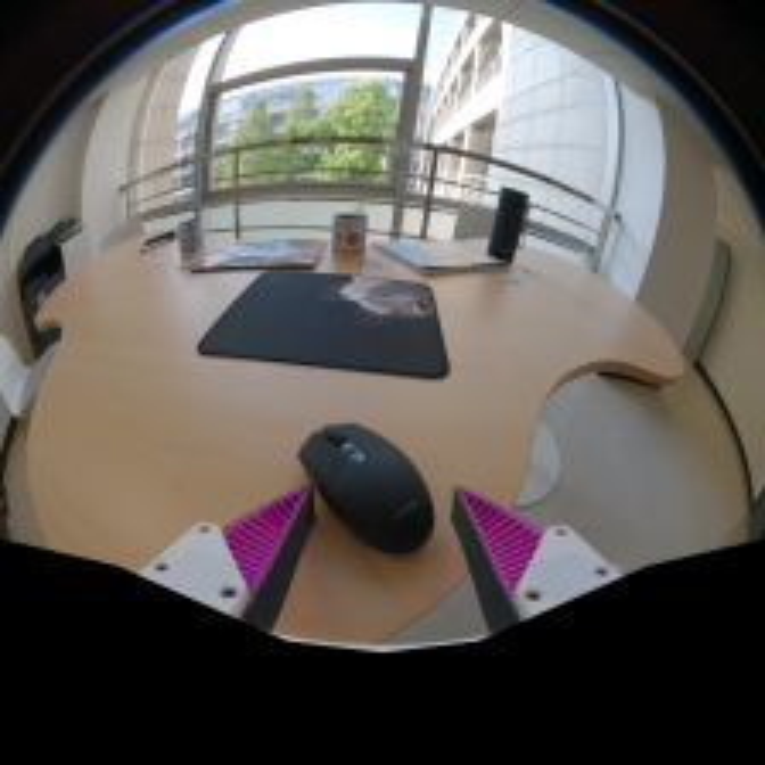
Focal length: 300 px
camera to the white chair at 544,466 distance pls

119.7 cm or so.

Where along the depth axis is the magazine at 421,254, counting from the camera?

I'd say 61.5 cm.

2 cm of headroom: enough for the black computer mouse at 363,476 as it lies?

no

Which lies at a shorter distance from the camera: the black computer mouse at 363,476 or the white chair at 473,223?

The black computer mouse is in front.

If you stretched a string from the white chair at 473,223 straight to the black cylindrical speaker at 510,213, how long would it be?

My estimate is 76.8 cm.

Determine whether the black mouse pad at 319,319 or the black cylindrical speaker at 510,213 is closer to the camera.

It looks like the black mouse pad is nearer.

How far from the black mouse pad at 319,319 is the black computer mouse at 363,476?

Around 25.4 cm, point to point.

